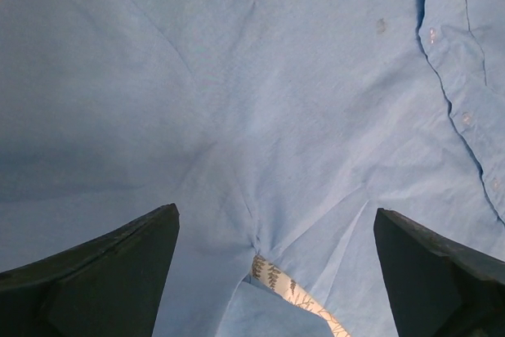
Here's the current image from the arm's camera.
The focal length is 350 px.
Is the gripper going to be short of the fabric seen at (280, 102) even after moving 73 millimetres in the direction it points? Answer: Yes
